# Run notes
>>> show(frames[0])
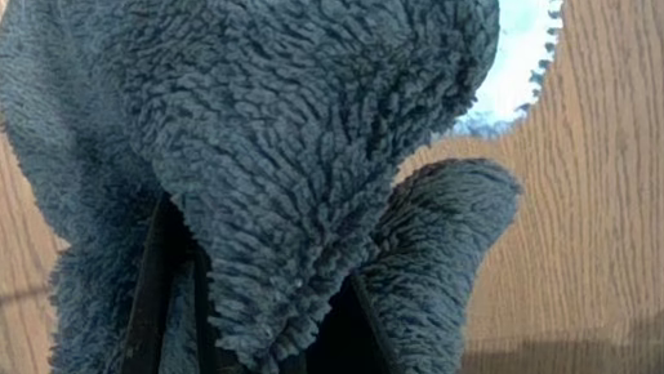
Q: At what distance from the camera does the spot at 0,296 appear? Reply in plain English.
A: From the viewpoint of this photo, the spot at 0,296 is 49.8 cm away.
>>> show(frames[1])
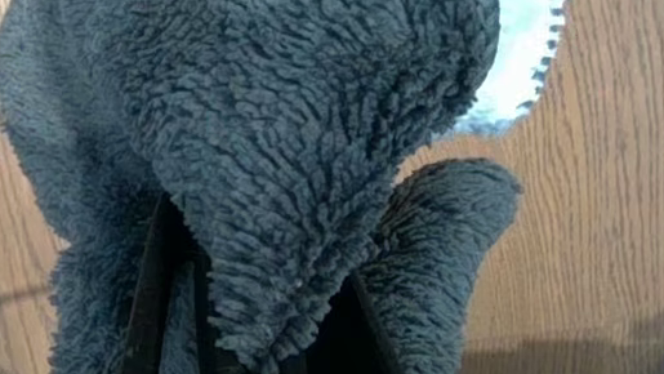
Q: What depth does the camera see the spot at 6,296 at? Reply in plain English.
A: The camera sees the spot at 6,296 at a depth of 49.8 cm.
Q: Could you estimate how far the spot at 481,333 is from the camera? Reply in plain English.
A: The z-distance from the camera to the spot at 481,333 is 56.1 cm.
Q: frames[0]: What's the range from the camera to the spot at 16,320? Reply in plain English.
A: The depth of the spot at 16,320 is 50.6 cm.
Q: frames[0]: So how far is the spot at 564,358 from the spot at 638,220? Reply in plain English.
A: The actual distance between the spot at 564,358 and the spot at 638,220 is close to 10.1 cm.
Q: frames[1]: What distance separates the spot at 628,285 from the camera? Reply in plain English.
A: From where the picture was taken, the spot at 628,285 is about 56.3 cm away.
